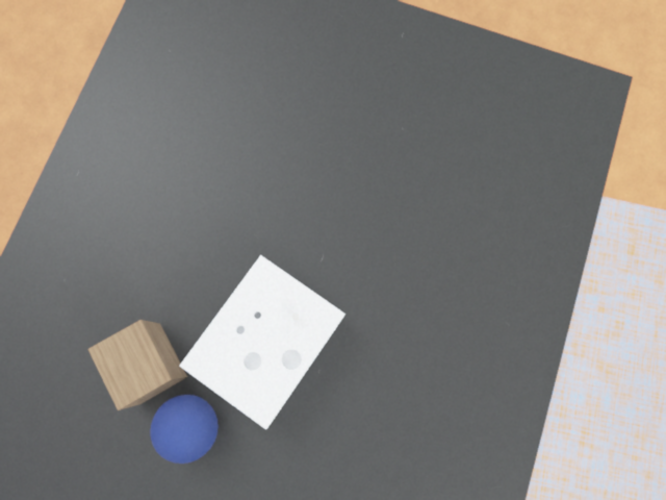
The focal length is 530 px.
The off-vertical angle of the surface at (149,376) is 90°.
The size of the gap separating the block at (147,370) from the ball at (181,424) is 0.4 inches.
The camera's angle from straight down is 11°.
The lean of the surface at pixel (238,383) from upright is 90°.
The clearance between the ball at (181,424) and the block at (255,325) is 0.4 inches.
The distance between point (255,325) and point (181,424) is 3.0 inches.
